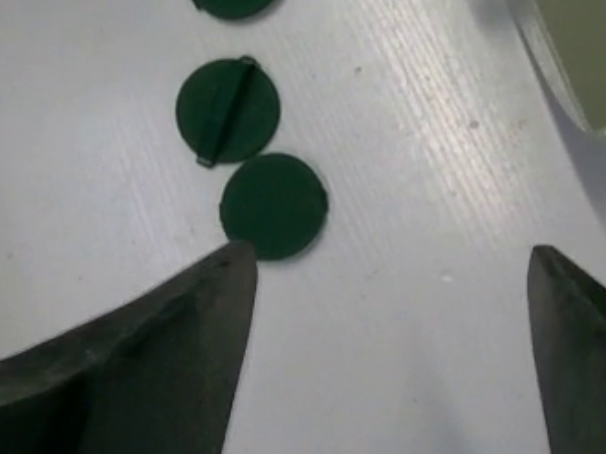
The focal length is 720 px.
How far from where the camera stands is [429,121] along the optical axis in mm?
336

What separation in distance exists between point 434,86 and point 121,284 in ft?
0.60

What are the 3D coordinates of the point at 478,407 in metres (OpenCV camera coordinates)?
(0.079, 0.081, 0.320)

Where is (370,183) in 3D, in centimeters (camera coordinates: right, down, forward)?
(3.3, -2.1, 34.2)

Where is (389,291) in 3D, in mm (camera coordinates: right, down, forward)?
(41, 30, 336)

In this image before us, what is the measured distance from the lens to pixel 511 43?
0.33 metres

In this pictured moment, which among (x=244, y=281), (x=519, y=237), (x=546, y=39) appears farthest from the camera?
(x=519, y=237)

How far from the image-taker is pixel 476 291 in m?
0.32

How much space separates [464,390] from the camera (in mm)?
323

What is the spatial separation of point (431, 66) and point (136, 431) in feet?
0.90

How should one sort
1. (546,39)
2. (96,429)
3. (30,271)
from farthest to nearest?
(30,271) → (546,39) → (96,429)

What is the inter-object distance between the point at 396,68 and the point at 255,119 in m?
0.07

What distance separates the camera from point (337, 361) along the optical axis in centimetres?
34.1

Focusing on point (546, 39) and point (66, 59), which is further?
point (66, 59)

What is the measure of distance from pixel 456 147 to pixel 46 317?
0.728 feet

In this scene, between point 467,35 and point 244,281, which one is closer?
point 244,281

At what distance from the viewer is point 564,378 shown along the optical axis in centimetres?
11.2

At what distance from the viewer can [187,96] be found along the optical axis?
1.212ft

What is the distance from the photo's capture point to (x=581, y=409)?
10.2 cm

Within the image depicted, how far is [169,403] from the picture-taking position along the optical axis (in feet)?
0.35

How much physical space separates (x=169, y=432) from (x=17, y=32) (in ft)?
1.16

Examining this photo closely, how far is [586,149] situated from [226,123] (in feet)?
0.57

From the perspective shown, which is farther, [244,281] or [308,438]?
[308,438]
